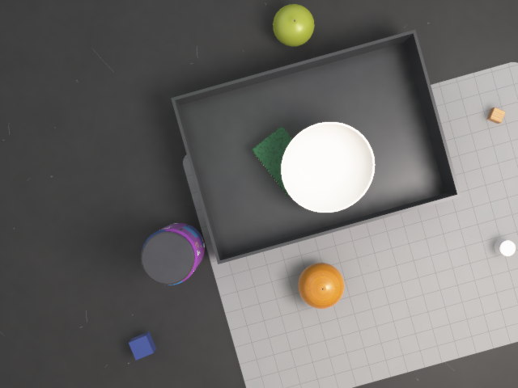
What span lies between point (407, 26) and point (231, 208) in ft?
1.330

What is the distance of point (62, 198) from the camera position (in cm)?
114.3

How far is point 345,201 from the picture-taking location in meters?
1.095

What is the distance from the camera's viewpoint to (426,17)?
113.5 centimetres

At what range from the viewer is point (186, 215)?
1143mm

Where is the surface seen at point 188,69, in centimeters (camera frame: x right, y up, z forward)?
(-11.4, 20.1, 113.7)

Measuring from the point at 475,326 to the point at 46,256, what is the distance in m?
0.702

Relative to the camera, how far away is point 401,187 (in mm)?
1136

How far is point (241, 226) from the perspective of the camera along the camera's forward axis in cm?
113.8

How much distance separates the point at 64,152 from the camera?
114.1 centimetres

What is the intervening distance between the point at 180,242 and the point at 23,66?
411 mm

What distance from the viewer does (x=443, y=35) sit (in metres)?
1.135

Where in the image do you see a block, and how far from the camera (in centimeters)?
(495, 115), 111.7 centimeters

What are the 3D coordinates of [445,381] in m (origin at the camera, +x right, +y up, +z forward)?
(0.302, -0.304, 1.148)

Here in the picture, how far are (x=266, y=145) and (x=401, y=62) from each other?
255mm

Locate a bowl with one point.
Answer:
(328,166)
